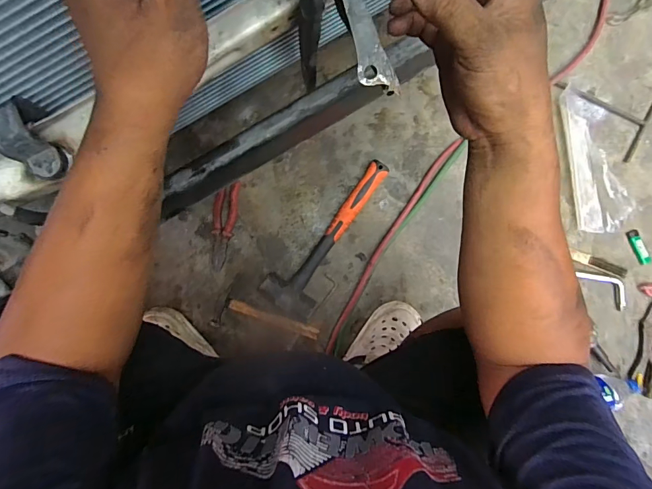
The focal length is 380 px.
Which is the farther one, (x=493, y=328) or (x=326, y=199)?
(x=326, y=199)

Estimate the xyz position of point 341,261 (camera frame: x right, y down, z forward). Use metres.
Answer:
(0.035, 0.038, 0.862)

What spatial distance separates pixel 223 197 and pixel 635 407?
1.041m

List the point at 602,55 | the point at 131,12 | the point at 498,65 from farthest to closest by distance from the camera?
the point at 602,55 > the point at 498,65 > the point at 131,12

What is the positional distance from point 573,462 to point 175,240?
79.0 cm

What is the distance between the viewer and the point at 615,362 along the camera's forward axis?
2.816ft

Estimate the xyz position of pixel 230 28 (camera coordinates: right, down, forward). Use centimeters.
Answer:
(-8.9, -20.1, 35.7)

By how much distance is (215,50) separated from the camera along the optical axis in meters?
0.359

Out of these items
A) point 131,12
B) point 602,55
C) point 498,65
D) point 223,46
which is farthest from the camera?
point 602,55

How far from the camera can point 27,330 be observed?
285 mm

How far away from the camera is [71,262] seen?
0.274 meters

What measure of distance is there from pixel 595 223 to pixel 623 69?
1.095 feet

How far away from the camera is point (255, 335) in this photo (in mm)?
870

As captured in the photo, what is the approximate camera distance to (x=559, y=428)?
297mm

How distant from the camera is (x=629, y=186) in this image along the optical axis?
32.86 inches

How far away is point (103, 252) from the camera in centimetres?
27.6

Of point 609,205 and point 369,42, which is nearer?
point 369,42

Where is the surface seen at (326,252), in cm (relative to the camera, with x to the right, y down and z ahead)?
(0.0, 1.8, 83.6)

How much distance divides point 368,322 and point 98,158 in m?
0.691

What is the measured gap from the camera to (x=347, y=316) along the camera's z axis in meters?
0.866

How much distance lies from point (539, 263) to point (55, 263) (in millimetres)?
376

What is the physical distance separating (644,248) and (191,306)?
100.3cm
